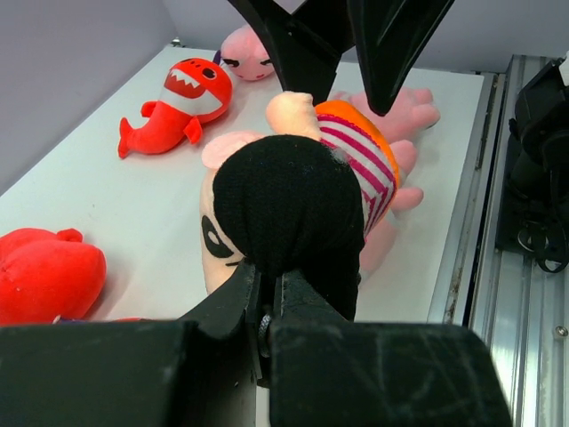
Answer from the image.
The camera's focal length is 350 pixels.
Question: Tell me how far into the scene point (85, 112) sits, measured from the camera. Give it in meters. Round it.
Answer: Close to 0.70 meters.

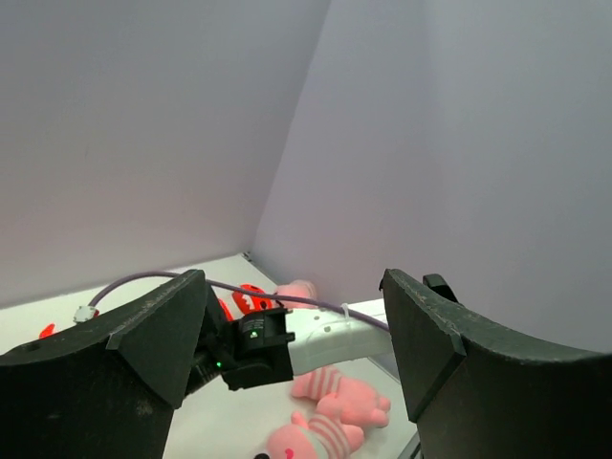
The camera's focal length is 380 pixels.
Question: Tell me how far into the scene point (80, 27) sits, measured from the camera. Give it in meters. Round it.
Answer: Close to 0.58 meters.

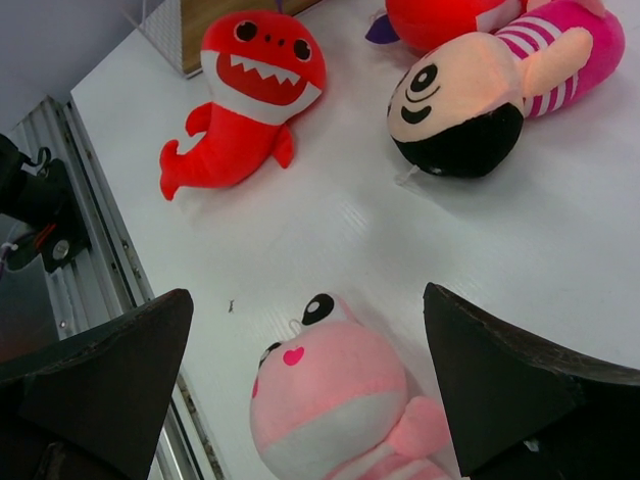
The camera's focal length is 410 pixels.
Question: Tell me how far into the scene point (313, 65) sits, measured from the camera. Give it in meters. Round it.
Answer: Close to 0.40 meters.

